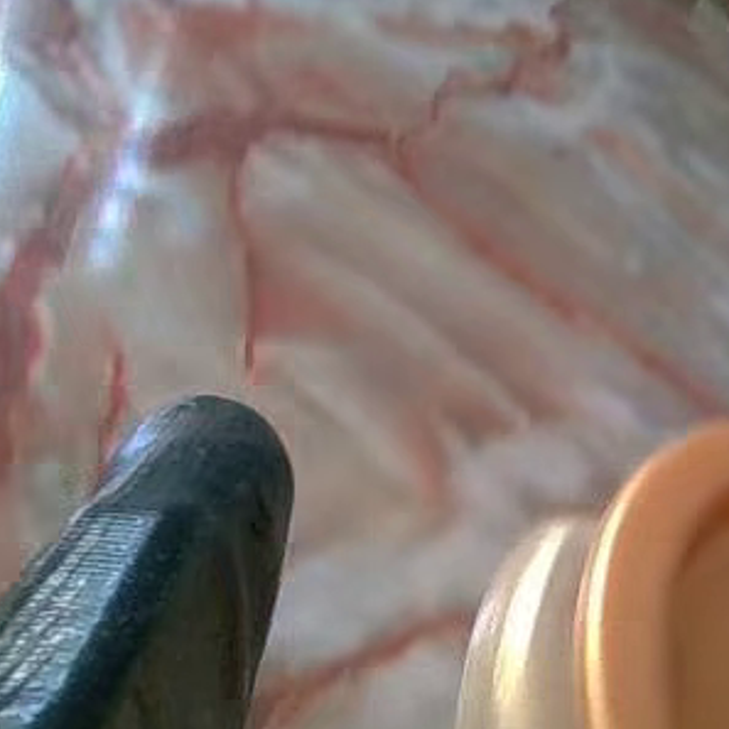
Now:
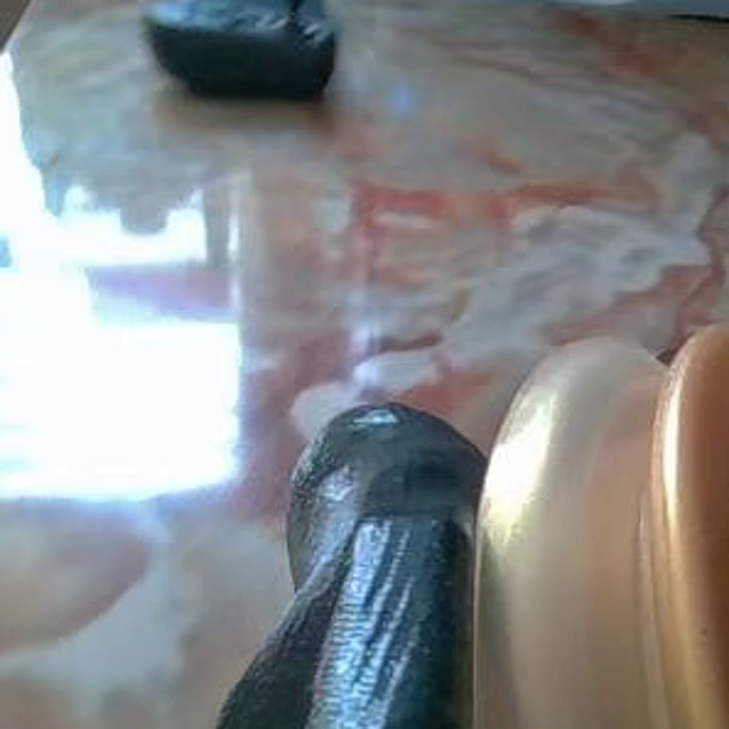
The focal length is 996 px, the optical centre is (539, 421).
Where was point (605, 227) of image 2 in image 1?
out of view
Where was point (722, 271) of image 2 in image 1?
[567, 47]
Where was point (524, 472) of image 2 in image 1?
moved
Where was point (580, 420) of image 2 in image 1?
moved
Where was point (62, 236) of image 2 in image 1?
out of view
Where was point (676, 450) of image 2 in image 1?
moved
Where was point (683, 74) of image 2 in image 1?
out of view
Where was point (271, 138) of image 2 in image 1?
out of view
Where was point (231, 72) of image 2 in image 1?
out of view
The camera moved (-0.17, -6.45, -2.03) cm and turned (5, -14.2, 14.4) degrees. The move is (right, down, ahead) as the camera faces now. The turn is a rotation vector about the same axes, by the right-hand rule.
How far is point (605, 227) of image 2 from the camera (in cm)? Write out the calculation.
Same point in image 1: out of view, so can't triangulate
Depth ≈ 44.7 cm
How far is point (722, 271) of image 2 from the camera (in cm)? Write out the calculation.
Same point in image 1: (567, 47)
Lens distortion: small
Corrected for the turn = (567, 47) rotated by (-5, 14.2, -14.4) degrees = (729, 108)
Parallax in y = 108 - 271 = -163 px
Pixels from centre = 108 - 421 = -313 px
Depth = (focal length · move down - pixels from centre · move ahead) / parallax = (996 · (-6.45) - (-313) · (-2.03)) / (-163) = (-6424.2 - 635.39) / (-163) = -7059.59 / (-163) = 43.3 cm
